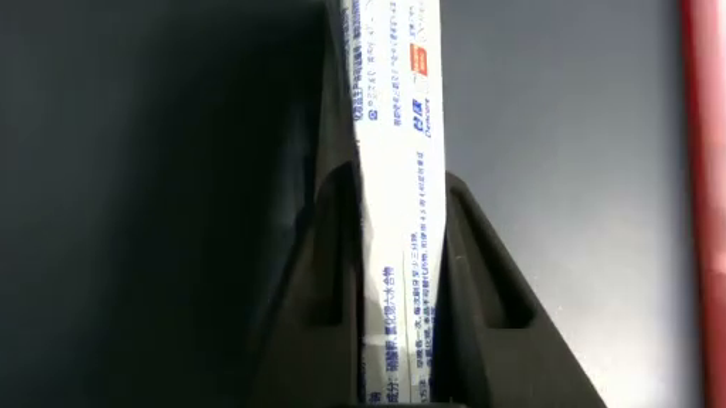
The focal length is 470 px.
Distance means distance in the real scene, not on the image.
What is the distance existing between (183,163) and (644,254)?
0.495ft

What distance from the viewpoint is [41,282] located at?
6.43 inches

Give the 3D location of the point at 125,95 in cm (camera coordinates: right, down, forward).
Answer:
(-8.8, -4.0, 17.4)

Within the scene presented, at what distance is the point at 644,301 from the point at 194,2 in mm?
183

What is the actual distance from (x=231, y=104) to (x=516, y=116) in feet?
0.326

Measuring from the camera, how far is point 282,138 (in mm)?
168

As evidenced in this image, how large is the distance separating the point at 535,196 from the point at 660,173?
0.036m

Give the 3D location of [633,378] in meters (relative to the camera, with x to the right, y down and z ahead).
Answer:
(0.076, 0.049, 0.131)

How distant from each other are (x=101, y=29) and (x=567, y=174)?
177 millimetres

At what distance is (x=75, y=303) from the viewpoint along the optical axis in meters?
0.161

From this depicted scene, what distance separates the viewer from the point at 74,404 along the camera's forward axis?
0.512 ft

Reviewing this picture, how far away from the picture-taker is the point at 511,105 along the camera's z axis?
14.4 cm

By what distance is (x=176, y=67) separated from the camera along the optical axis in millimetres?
174

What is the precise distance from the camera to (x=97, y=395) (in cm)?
15.6

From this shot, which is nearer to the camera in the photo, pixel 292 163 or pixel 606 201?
pixel 606 201

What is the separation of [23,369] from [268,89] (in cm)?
12.8

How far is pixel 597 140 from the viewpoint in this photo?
5.39 inches

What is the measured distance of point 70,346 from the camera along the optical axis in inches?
6.25

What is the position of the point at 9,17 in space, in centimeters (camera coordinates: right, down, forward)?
(-14.2, -7.5, 18.7)

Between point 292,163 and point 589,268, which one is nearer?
point 589,268

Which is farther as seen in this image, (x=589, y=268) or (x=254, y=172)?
(x=254, y=172)
